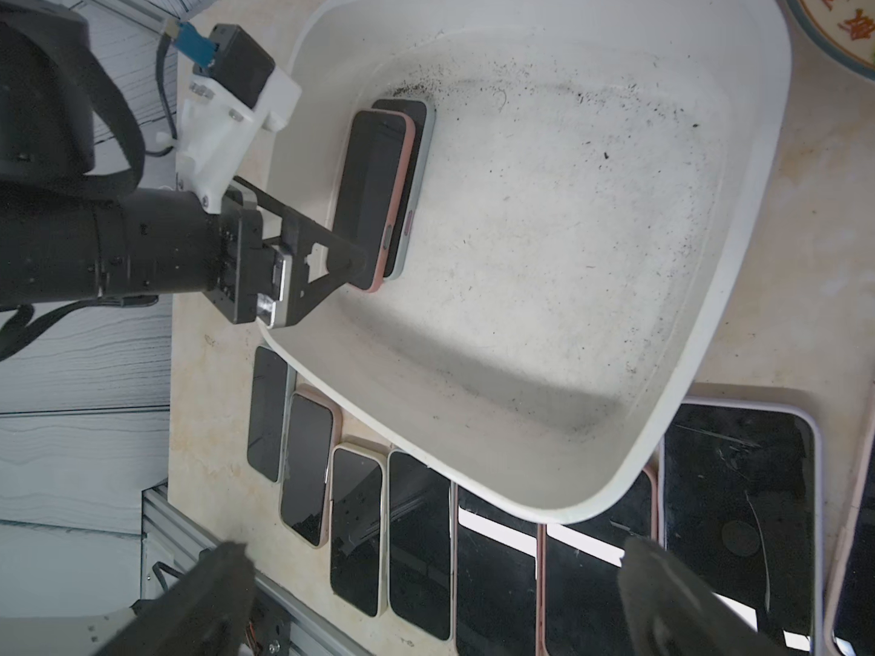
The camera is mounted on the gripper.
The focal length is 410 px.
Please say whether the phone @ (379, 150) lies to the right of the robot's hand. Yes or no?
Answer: No
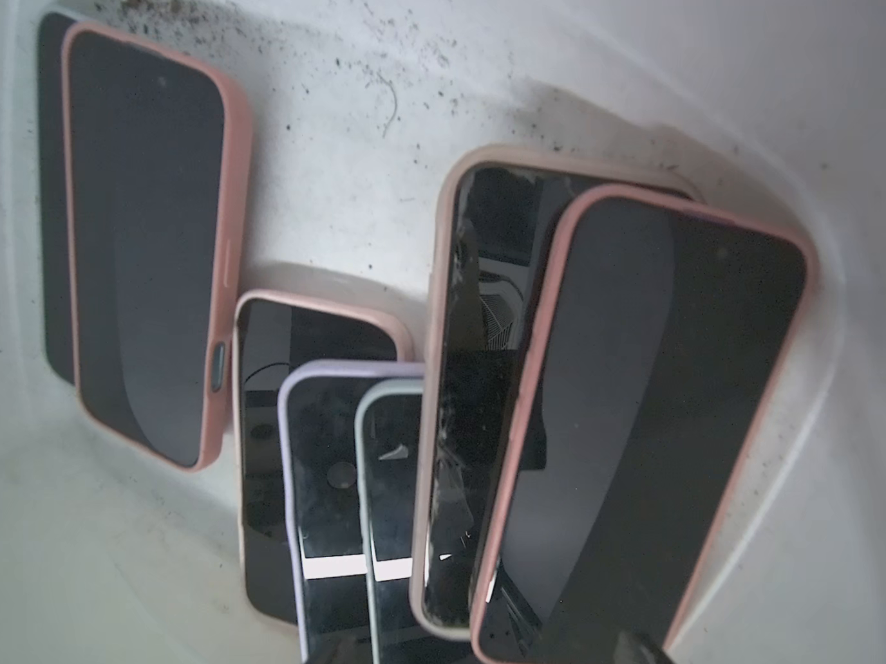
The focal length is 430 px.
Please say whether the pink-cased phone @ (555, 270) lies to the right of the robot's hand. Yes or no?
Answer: Yes
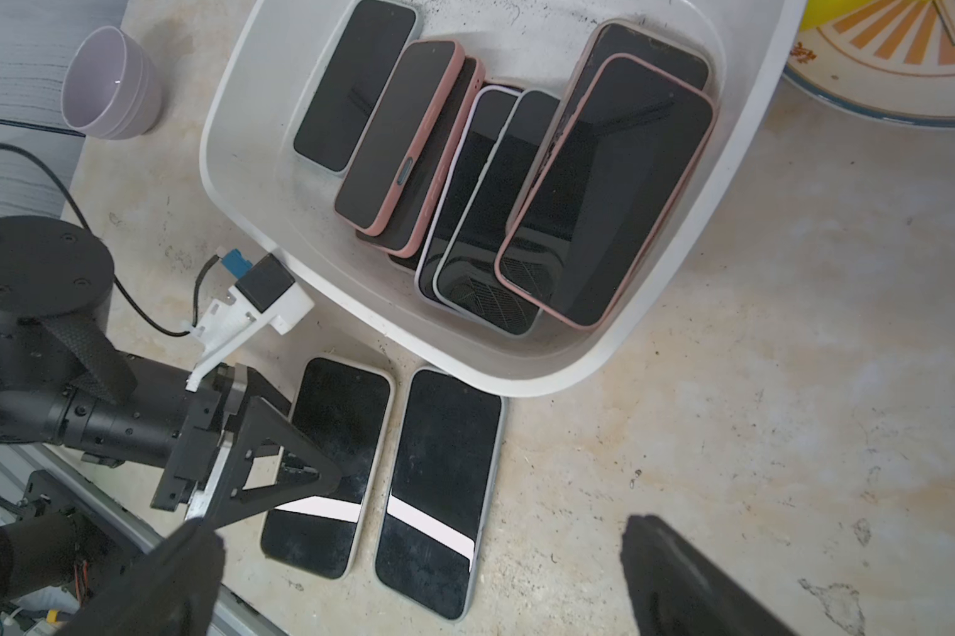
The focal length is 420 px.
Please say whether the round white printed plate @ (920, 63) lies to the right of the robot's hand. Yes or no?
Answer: Yes
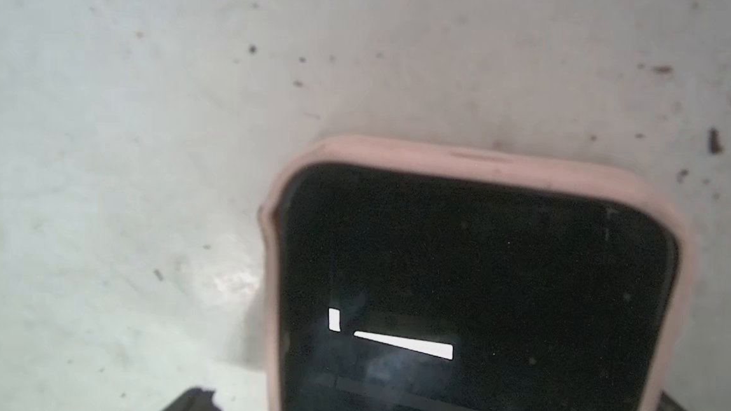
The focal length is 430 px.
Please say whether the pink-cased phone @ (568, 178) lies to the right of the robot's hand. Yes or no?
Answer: Yes
